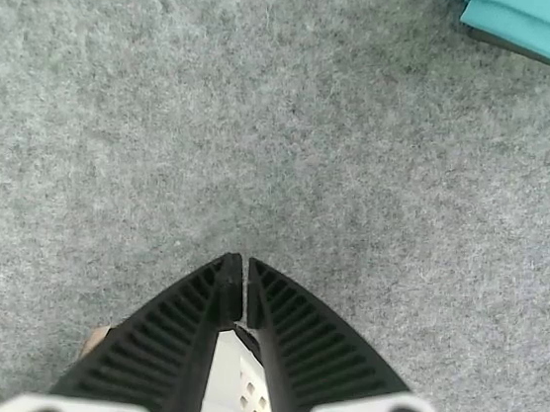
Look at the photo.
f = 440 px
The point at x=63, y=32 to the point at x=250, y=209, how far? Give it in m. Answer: 0.116 metres
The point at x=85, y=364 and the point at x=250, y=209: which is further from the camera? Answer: the point at x=250, y=209
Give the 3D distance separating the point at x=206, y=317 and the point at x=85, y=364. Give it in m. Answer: 0.030 metres
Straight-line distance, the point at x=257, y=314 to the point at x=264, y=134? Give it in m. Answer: 0.114 metres
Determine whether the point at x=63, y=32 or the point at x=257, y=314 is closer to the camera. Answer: the point at x=257, y=314
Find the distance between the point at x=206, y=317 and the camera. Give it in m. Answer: 0.108 metres
